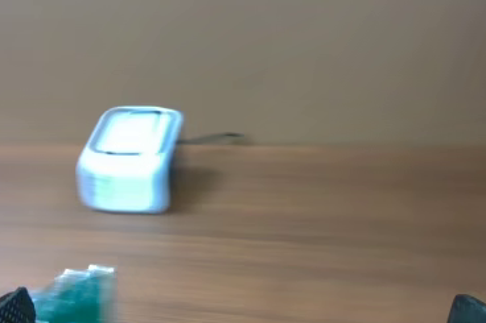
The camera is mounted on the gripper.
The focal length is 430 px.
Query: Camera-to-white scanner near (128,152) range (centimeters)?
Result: 49.2 cm
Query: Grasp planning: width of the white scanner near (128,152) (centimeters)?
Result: 10.5 cm
